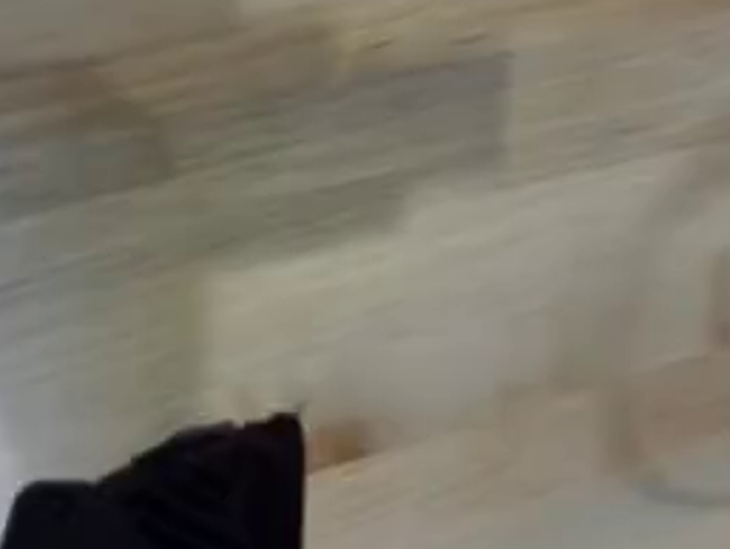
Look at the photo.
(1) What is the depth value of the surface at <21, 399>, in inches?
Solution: 12.2 inches
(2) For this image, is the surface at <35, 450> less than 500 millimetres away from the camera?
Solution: yes
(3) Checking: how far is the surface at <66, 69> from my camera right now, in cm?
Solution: 28.2 centimetres
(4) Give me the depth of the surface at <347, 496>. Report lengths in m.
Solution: 0.379 metres
